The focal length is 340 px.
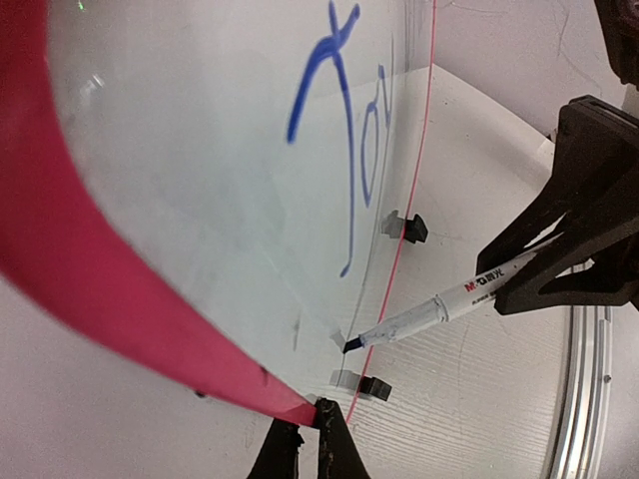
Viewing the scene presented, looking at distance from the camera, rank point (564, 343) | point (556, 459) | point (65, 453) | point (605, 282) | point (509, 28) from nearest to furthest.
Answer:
point (605, 282), point (65, 453), point (556, 459), point (564, 343), point (509, 28)

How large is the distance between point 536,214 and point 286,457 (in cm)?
10.7

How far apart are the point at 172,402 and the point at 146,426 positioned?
0.03 meters

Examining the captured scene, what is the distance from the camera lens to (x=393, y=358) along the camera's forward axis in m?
0.27

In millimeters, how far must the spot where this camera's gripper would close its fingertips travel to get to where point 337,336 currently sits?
167

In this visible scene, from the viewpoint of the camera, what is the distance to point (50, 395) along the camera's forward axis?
19.5 centimetres

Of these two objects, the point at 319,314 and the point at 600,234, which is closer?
the point at 600,234

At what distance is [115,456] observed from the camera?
190mm

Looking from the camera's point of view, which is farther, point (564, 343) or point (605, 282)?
point (564, 343)

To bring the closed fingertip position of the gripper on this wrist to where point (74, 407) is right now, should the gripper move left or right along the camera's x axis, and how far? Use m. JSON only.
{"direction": "left", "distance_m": 0.185}

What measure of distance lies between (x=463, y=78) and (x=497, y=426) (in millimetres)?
539

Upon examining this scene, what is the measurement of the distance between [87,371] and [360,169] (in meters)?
0.29

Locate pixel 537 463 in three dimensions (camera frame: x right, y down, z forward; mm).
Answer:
(242, 246, 249)

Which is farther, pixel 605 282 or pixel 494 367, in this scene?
pixel 494 367

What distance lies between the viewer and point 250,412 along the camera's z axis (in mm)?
230

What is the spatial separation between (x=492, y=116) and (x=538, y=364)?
376mm

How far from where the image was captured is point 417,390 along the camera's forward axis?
10.38 inches

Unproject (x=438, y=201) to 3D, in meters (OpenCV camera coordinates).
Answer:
(0.142, -0.036, 0.359)

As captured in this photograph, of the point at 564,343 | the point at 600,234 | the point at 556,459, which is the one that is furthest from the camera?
the point at 564,343

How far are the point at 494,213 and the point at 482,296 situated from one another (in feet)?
1.07

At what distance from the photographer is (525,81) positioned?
0.48 m

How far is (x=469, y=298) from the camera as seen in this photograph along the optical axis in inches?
3.95

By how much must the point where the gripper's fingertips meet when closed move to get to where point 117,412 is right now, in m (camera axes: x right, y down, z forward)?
(-0.148, 0.085, 0.112)

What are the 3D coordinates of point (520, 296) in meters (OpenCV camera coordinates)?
(0.069, 0.021, 0.096)

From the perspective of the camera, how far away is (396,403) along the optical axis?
25.5cm

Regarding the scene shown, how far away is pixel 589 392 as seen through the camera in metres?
0.28

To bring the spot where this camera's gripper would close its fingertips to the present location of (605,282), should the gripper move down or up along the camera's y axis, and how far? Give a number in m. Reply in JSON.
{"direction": "up", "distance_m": 0.031}
